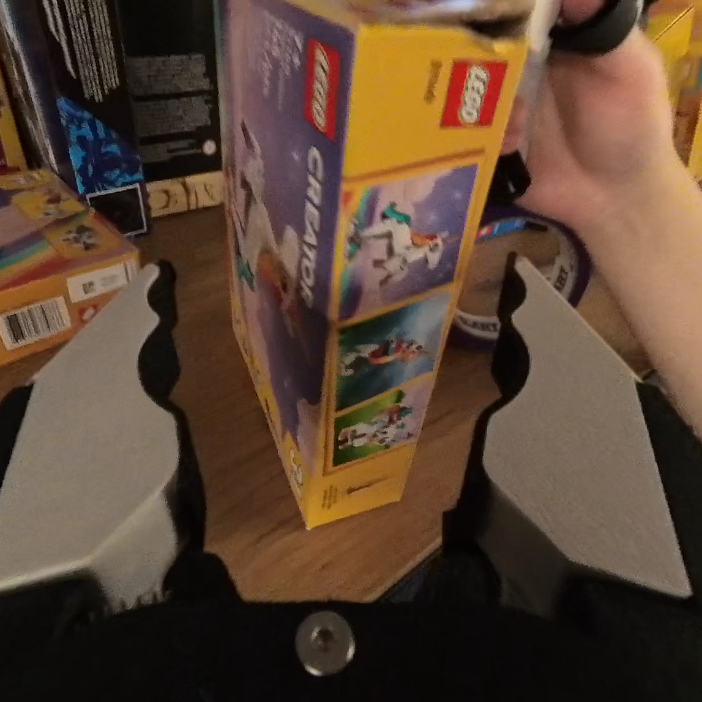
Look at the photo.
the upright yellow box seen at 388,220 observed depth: 12.3cm
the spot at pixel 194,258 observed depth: 36.0cm
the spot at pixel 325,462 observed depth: 18.5cm
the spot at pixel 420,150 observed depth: 11.3cm
